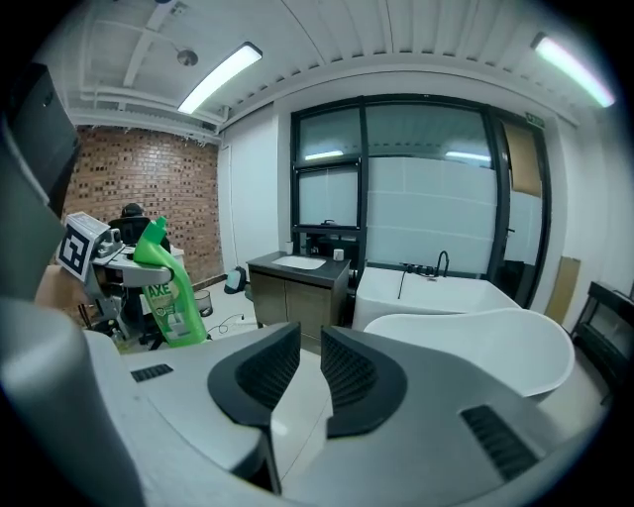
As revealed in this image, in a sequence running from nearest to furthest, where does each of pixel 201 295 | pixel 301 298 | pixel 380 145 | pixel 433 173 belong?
1. pixel 301 298
2. pixel 433 173
3. pixel 380 145
4. pixel 201 295

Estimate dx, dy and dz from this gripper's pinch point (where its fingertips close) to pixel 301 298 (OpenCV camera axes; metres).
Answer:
(-0.081, 0.267, 0.928)

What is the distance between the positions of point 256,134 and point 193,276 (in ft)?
7.638

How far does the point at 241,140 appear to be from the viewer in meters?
1.731

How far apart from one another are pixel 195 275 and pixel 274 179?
1966mm

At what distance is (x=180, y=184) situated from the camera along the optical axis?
1.625 metres

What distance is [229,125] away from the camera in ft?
5.719

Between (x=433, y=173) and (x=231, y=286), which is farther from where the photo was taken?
(x=231, y=286)

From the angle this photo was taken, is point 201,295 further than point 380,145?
Yes

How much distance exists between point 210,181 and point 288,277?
2.300m

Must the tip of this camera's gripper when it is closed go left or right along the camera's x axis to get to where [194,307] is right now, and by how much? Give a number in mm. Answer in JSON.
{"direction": "left", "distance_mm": 200}

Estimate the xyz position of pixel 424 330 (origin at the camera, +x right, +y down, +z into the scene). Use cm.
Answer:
(70.3, 48.8, 76.4)

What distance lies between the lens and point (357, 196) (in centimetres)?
159.3

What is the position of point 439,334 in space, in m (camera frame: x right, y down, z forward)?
(0.801, 0.516, 0.722)

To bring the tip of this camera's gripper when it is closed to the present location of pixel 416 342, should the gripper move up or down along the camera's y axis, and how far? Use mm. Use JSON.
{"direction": "down", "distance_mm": 519}

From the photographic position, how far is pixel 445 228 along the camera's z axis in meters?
1.279

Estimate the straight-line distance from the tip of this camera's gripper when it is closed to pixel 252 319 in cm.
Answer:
171.9

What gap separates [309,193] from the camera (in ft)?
5.996

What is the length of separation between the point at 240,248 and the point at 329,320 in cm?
180.2

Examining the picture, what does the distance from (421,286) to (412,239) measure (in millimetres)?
518

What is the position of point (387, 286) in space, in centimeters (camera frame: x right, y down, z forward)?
(70.7, 31.7, 133.2)

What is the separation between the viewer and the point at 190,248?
1947 millimetres

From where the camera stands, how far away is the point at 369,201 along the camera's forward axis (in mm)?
1566

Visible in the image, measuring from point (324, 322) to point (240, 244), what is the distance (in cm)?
177.8

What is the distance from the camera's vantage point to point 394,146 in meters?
1.307

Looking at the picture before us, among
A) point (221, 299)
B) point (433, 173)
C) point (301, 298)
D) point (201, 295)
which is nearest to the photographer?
point (301, 298)
